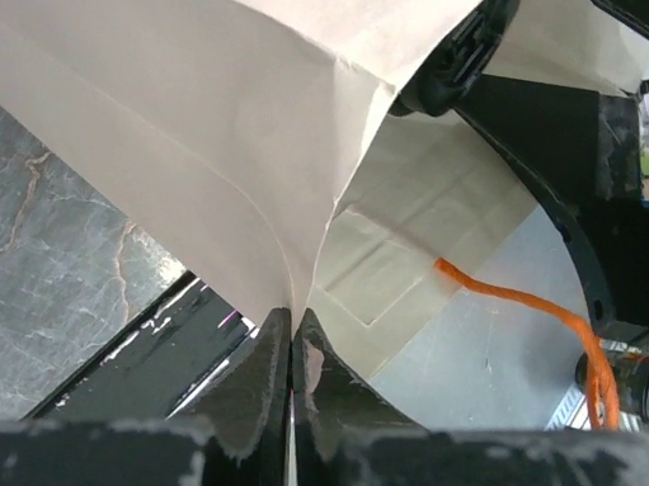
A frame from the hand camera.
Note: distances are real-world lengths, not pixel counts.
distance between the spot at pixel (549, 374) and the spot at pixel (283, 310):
64 cm
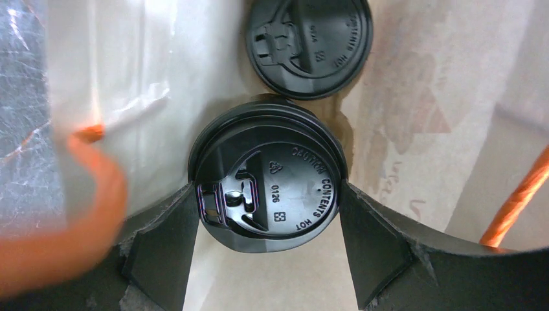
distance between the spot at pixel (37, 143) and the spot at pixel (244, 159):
19 cm
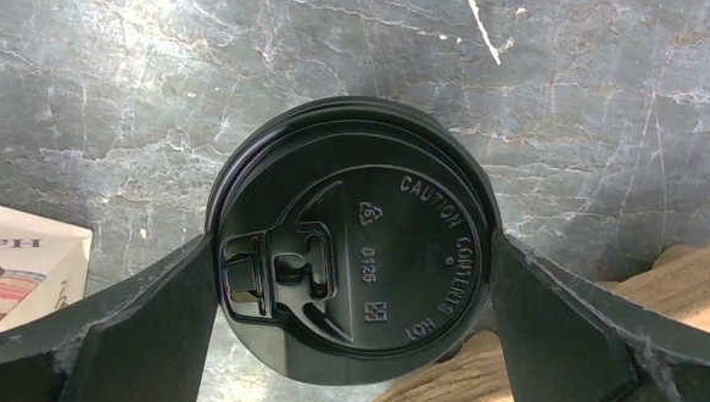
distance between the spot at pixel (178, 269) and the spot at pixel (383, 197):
6 cm
